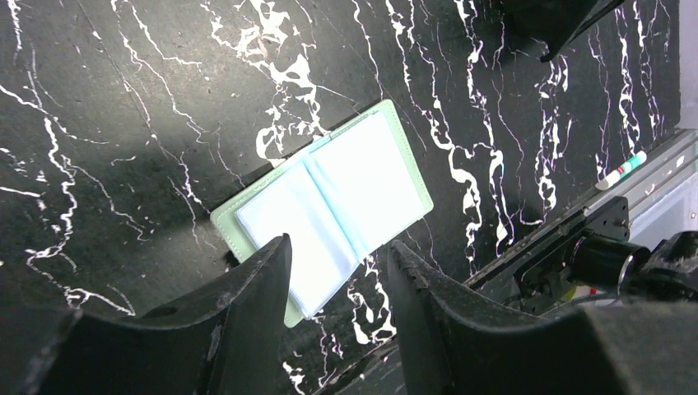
Q1. Pixel column 416, row 215 is how far from the camera, in inches? Tell me briefly.
A1. 11.8 inches.

Q2. Camera-to-pixel column 523, row 155 range, in inches? Tell me briefly.
A2. 14.1 inches, roughly.

Q3. Find the depth of pixel column 672, row 280. [inches] Tell me briefly.
A3. The camera is 12.1 inches from pixel column 672, row 280.

Q4. How far from the camera would you say pixel column 214, row 243 is, in inches? Tell me briefly.
A4. 9.5 inches, roughly.

Q5. Does pixel column 161, row 262 or pixel column 30, row 143 sit farther from the camera? Tell me briefly.
A5. Pixel column 161, row 262 is deeper.

Q6. Please tell me the depth of pixel column 551, row 229 as seen from the camera. [inches] Tell me briefly.
A6. Somewhere near 15.7 inches.

Q7. What's the distance between pixel column 161, row 262 and pixel column 551, row 229, in inches? Tell me briefly.
A7. It comes to 15.4 inches.

